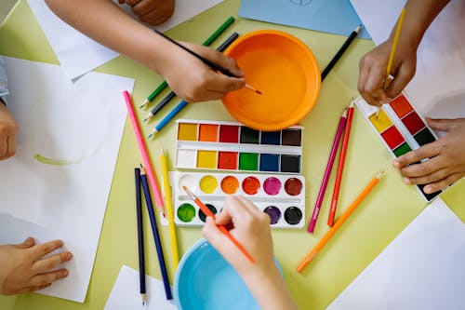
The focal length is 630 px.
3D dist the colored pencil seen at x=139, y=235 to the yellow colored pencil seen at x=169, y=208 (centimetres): 5.1
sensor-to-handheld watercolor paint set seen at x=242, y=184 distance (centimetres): 84.1
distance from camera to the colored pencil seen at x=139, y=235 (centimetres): 82.1
